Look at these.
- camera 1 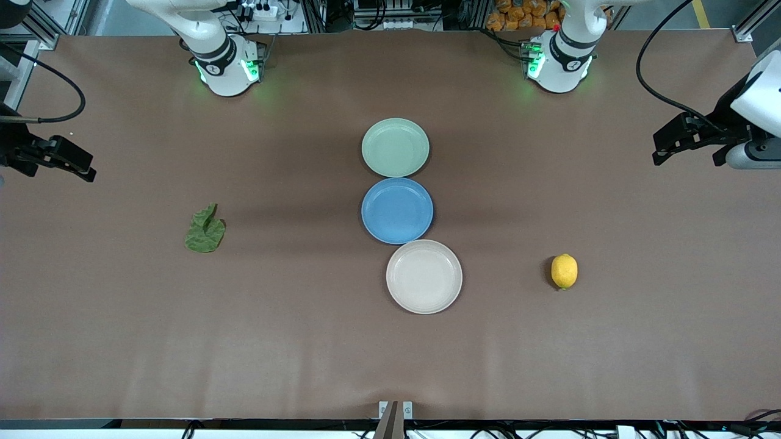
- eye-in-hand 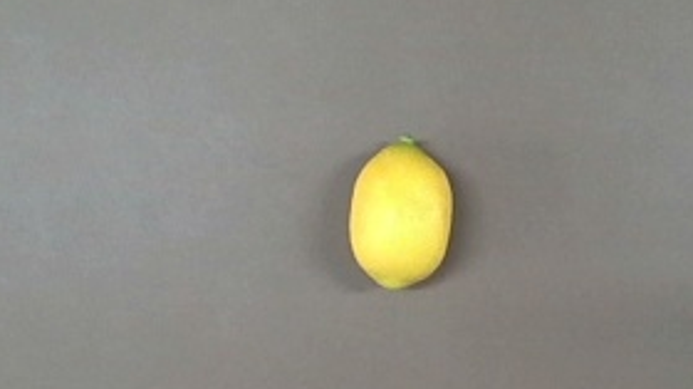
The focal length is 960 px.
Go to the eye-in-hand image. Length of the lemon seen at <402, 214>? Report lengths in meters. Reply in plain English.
The maximum extent of the lemon seen at <402, 214> is roughly 0.091 m.
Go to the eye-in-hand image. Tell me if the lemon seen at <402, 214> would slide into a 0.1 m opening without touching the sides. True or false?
true
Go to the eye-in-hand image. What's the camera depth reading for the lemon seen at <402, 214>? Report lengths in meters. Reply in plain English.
The distance from the camera to the lemon seen at <402, 214> comes out to 0.569 m.
